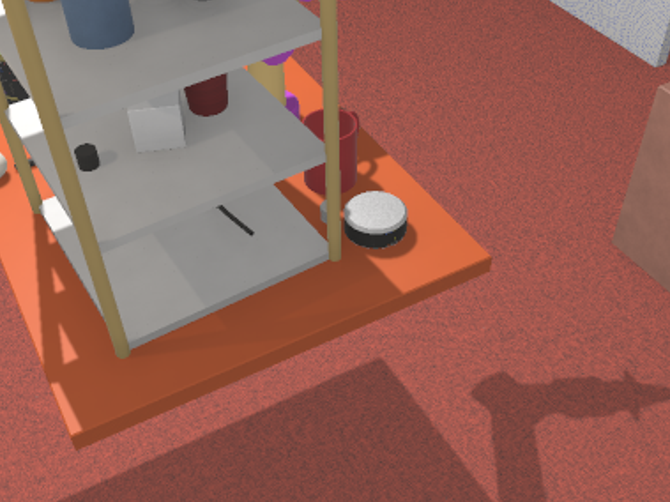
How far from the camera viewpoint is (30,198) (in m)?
1.16

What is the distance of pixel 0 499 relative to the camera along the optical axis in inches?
70.72

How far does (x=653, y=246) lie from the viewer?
220.2 cm

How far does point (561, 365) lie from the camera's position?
6.700 feet

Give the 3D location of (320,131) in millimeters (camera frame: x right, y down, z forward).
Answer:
(-21, -170, 1211)

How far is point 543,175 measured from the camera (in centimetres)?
256.8

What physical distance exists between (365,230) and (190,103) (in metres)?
0.27

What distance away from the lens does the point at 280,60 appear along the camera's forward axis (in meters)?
1.22

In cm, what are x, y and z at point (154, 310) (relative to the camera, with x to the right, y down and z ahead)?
(-22.2, 7.3, 102.7)

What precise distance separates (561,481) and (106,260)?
46.10 inches

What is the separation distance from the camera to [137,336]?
99.6 centimetres

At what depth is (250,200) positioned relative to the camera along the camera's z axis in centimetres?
117.5

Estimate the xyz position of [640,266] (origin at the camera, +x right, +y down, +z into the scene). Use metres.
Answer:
(0.816, 0.041, 2.270)

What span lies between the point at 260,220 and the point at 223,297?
0.15 m

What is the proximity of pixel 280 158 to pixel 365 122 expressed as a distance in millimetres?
1838

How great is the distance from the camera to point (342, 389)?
78.67 inches
